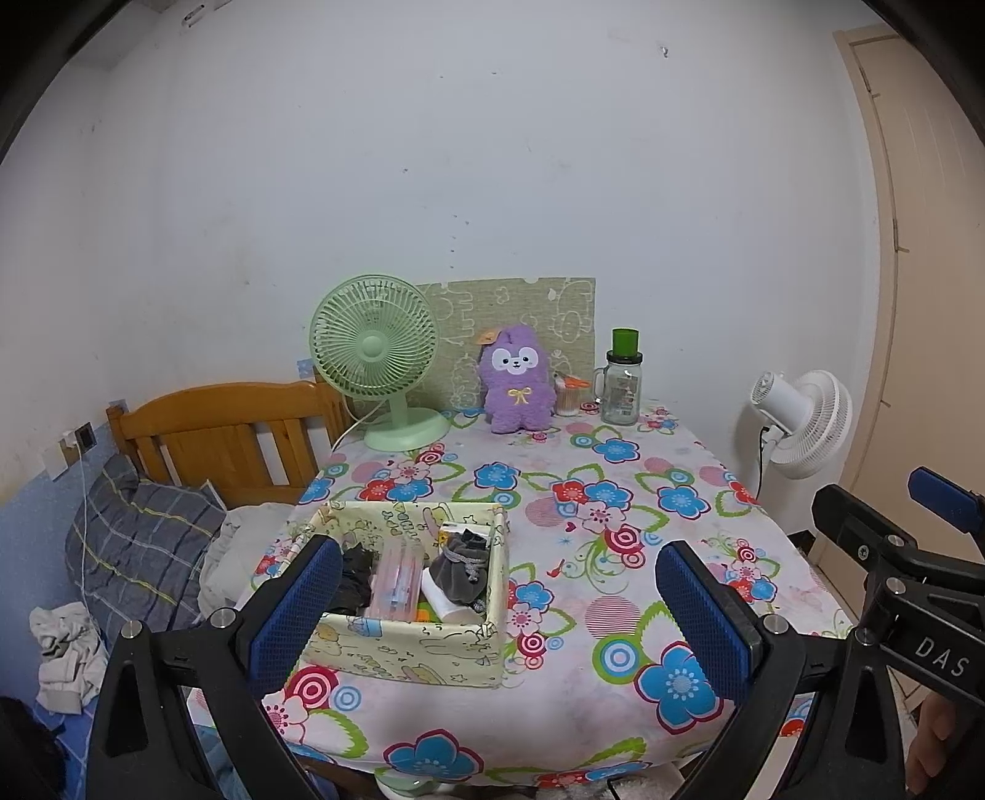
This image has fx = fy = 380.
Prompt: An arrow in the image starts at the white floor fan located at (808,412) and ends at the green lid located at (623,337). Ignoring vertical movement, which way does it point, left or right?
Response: Left

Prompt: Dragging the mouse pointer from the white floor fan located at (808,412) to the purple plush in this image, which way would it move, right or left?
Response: Left

